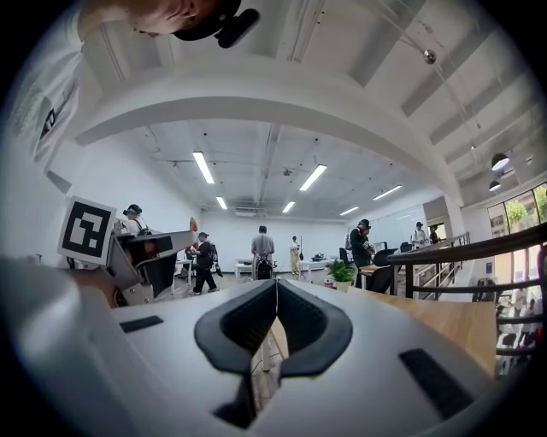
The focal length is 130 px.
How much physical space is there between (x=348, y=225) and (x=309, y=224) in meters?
2.303

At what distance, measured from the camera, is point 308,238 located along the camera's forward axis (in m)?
6.216

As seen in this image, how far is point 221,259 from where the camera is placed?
18.080 ft

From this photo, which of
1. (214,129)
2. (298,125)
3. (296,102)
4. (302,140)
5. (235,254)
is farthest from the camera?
(235,254)

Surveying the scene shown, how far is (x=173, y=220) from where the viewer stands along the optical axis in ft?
12.259

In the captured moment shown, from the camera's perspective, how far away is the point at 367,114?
1.114 meters

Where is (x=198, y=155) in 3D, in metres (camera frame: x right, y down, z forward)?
(-1.512, -1.178, 2.154)

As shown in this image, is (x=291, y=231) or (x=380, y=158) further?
(x=291, y=231)

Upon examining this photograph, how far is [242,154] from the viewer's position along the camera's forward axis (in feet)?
10.051

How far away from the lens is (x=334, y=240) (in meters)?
6.333

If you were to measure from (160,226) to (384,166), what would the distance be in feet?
24.200

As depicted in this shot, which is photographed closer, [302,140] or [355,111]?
[355,111]

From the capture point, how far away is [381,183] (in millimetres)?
4451

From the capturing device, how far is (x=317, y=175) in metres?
2.899

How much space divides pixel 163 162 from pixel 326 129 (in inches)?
161.60

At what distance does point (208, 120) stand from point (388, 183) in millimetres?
6559

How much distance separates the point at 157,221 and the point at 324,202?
7.028 metres

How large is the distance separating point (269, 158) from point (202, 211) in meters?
4.588

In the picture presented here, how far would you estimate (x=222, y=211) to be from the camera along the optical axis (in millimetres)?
6047

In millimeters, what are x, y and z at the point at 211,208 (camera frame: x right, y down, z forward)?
(-3219, -374, 5990)

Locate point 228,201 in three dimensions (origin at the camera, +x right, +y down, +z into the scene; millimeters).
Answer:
(-2205, -702, 5711)

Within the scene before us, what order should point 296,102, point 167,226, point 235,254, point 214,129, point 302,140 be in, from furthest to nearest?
point 235,254 > point 167,226 > point 302,140 > point 214,129 > point 296,102
